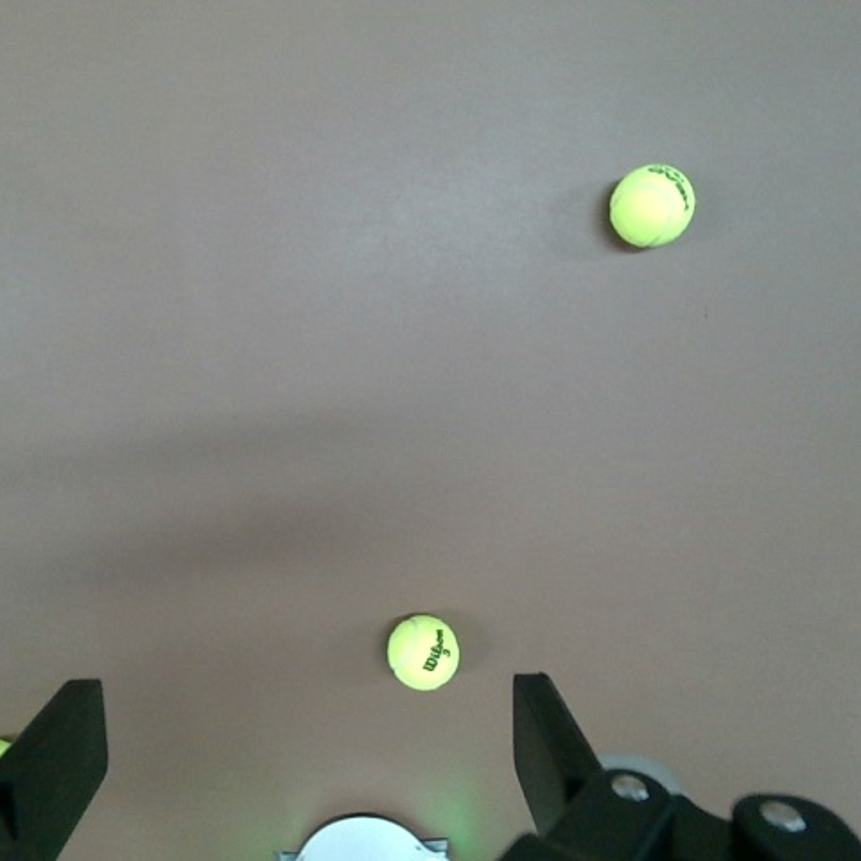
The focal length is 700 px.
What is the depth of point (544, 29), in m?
0.594
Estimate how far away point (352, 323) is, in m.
0.645
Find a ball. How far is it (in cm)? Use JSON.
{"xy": [652, 201], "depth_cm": 56.6}
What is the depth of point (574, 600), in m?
0.693
